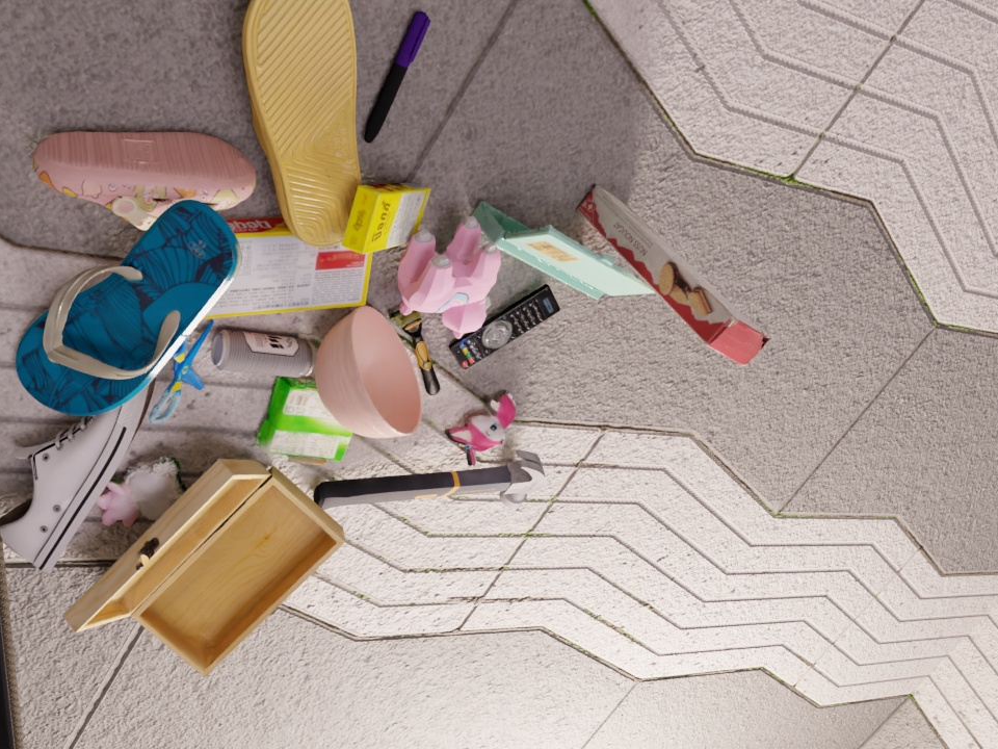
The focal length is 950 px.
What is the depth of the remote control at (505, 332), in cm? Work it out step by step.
Edges: (455, 358), (554, 295)
Physical span across the view ~ 14.2 cm
Apparent span = sqrt((554 - 455)**2 + (358 - 295)**2) = 117 px
Depth = focal length * physical span / apparent span = 950 * 14.2 / 117 = 115.3 cm
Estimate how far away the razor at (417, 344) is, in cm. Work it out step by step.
Edges: (396, 308), (438, 393)
Physical span across the view ~ 11.2 cm
Apparent span = sqrt((438 - 396)**2 + (393 - 308)**2) = 95 px
Depth = focal length * physical span / apparent span = 950 * 11.2 / 95 = 112.0 cm
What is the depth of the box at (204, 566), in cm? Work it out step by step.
Edges: (79, 632), (252, 461)
Physical span across the view ~ 28.4 cm
Apparent span = sqrt((252 - 79)**2 + (632 - 461)**2) = 243 px
Depth = focal length * physical span / apparent span = 950 * 28.4 / 243 = 111.0 cm
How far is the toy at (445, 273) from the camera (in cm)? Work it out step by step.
Edges: (463, 221), (462, 337)
Physical span across the view ~ 12.7 cm
Apparent span = sqrt((463 - 462)**2 + (337 - 221)**2) = 116 px
Depth = focal length * physical span / apparent span = 950 * 12.7 / 116 = 104.0 cm
